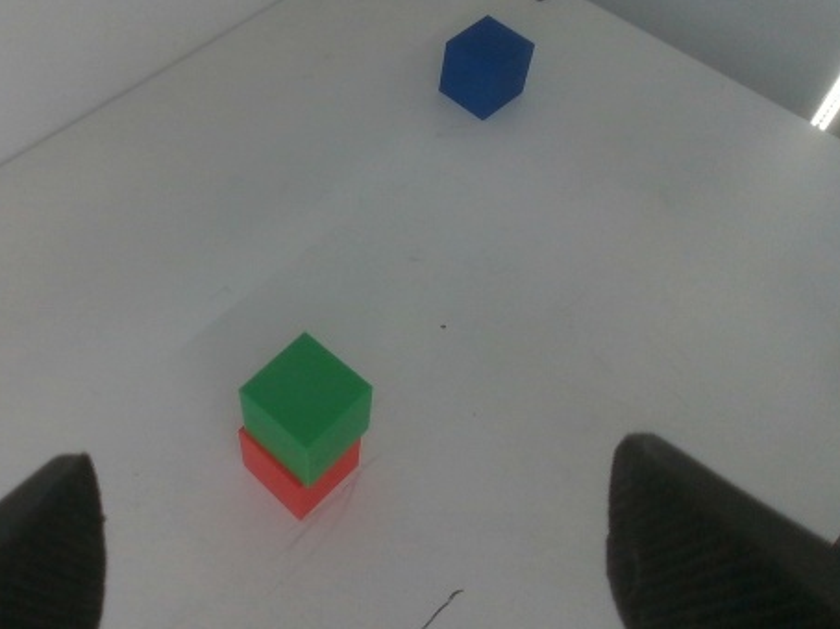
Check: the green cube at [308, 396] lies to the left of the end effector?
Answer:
yes
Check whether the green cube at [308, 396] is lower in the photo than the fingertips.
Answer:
no
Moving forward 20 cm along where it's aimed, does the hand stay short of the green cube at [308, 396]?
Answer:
yes
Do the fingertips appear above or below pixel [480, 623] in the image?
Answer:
above
